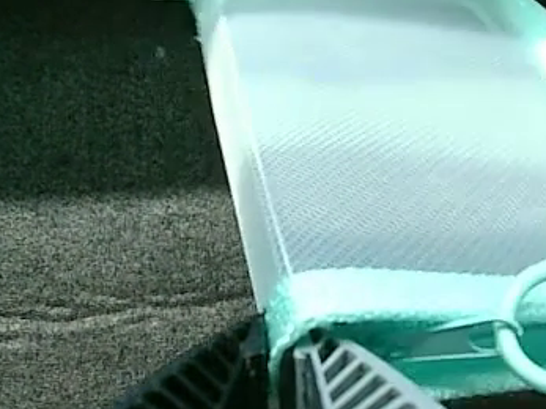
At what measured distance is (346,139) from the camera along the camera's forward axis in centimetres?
24.4

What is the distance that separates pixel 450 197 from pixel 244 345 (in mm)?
112

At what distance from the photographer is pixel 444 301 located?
0.490ft

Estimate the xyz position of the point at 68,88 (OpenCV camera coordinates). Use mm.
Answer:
(-86, -48, 315)

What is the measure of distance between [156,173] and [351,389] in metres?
0.199

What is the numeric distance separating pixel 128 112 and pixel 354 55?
0.332 feet

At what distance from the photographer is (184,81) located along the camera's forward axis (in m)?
0.313

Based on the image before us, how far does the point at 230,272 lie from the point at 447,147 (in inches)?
3.95

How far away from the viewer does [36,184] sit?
30.2cm

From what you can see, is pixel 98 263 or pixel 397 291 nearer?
pixel 397 291

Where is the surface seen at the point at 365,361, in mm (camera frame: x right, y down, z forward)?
(16, 28, 124)

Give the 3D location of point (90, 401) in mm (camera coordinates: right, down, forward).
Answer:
(-69, 75, 276)

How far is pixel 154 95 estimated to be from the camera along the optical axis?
1.023ft

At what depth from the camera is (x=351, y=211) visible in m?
0.218

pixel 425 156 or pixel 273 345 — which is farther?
pixel 425 156

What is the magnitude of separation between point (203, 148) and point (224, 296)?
6.4 cm

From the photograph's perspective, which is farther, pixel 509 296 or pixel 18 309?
pixel 18 309

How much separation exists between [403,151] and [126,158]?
12.2cm

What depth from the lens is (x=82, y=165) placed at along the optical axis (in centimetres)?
30.4

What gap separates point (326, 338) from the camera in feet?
0.455

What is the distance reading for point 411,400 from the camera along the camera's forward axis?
11.0 centimetres
